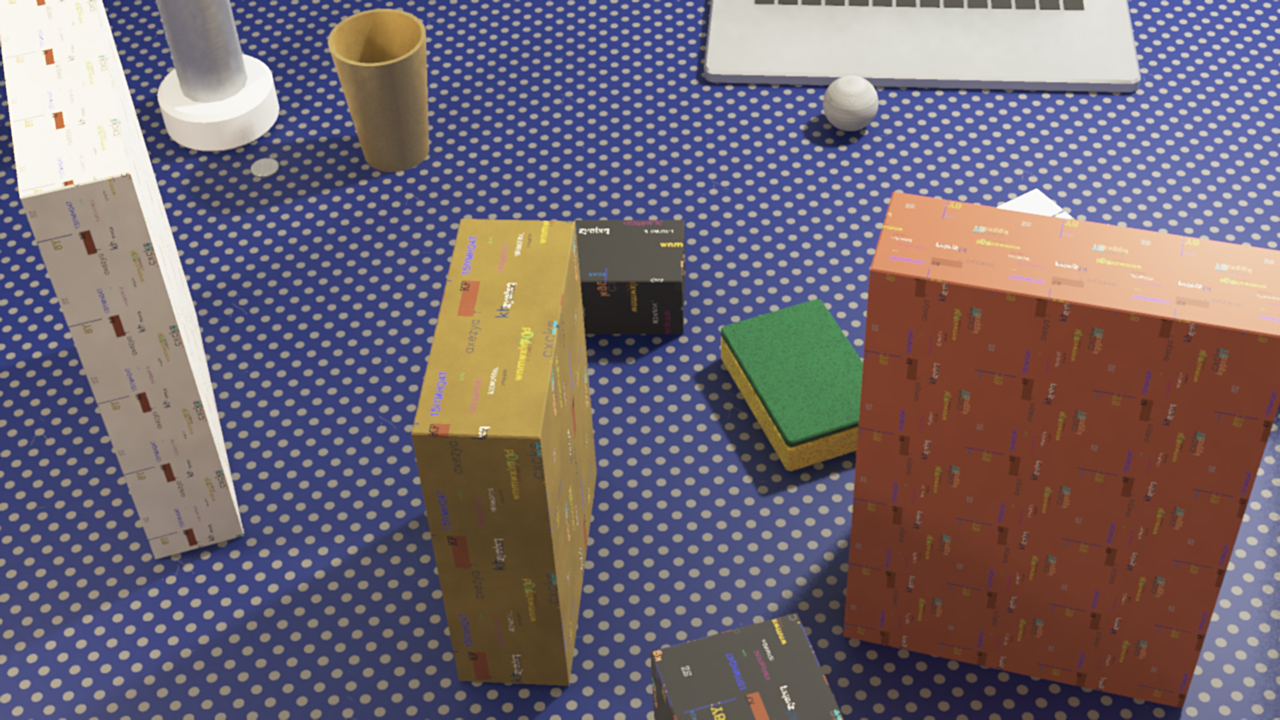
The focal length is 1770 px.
**Question:** Is the box at <1056, 441> or is the ball at <850, 103> the farther one from the camera?
**Answer:** the ball

**Question:** Which one is more in the foreground, the spot at <15, 301> or the spot at <441, 554>?
**Answer:** the spot at <441, 554>

**Question:** Distance, the box at <1056, 441> to the spot at <15, 301>?
**Answer:** 0.75 metres

**Question:** How far away does the spot at <375, 348> sit from the point where this was shot?
**Answer:** 1.19 metres

**Question:** Roughly how far is the spot at <319, 281> from the ball at <850, 103> in the actual scene?
**Answer:** 0.41 metres

**Question:** How do the spot at <1083, 269> and the spot at <1242, 234> compare, which is closer to the camera?
**Answer:** the spot at <1083, 269>

**Question:** What's the range from the camera to the spot at <319, 281>?
**Answer:** 1.24 metres

**Question:** How far back from the lens is the spot at <1130, 181>?
**Answer:** 1.28 metres

